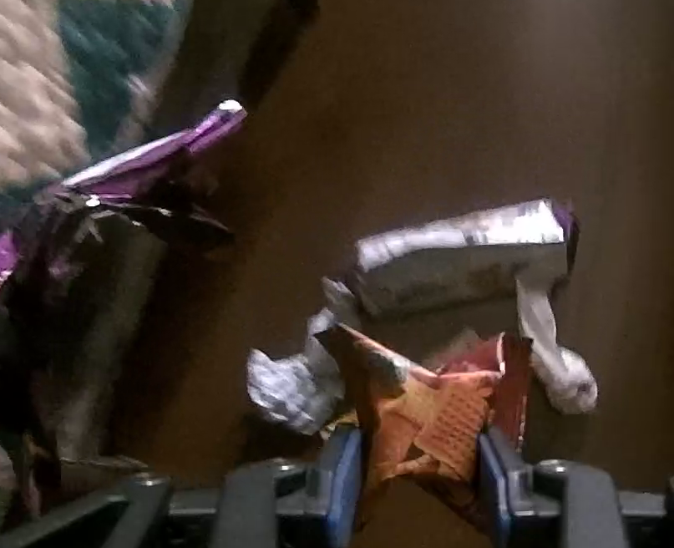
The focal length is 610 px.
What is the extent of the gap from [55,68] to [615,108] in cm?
49.0

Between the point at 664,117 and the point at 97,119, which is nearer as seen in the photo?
the point at 97,119

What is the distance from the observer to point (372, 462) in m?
0.13

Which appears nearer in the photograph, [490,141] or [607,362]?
[607,362]

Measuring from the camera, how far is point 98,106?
0.37 metres

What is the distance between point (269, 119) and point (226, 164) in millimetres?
65

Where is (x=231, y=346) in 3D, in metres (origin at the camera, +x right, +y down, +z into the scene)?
(-0.097, 0.065, 0.566)

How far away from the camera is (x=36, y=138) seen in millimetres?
327

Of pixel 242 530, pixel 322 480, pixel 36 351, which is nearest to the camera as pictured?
pixel 242 530

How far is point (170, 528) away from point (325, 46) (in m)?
0.64

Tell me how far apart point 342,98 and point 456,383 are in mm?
531

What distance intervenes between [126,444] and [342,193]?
1.031 ft

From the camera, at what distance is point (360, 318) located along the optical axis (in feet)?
1.66

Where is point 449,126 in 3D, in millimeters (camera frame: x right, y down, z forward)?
(106, -142, 583)

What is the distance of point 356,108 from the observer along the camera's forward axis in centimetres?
61.6

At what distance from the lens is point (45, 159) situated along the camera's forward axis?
13.31 inches

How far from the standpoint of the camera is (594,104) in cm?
55.5

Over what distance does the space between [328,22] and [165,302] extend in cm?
35.3

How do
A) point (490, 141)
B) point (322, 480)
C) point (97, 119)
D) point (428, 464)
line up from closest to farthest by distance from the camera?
point (322, 480) → point (428, 464) → point (97, 119) → point (490, 141)

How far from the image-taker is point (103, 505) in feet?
0.28

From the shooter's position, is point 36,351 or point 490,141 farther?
point 490,141

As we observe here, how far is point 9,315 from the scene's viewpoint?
0.22 meters

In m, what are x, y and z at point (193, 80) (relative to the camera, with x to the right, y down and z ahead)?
(-0.131, -0.171, 0.528)
